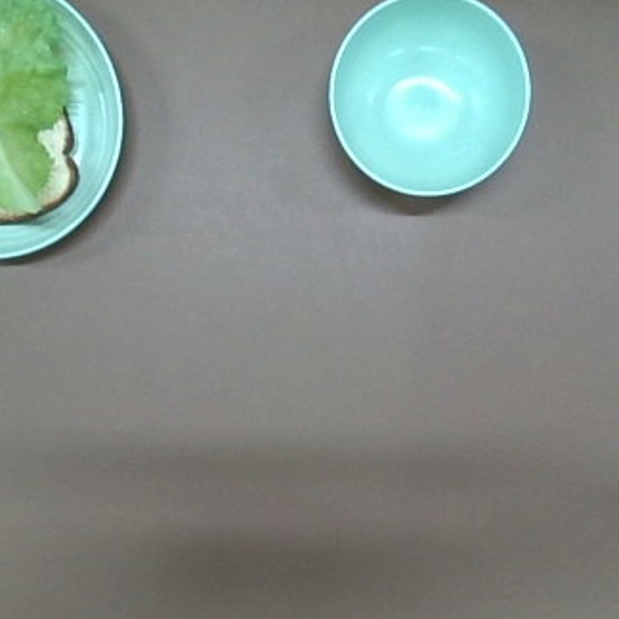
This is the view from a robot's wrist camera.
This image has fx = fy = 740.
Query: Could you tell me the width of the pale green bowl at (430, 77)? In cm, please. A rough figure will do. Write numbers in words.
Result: thirteen centimetres
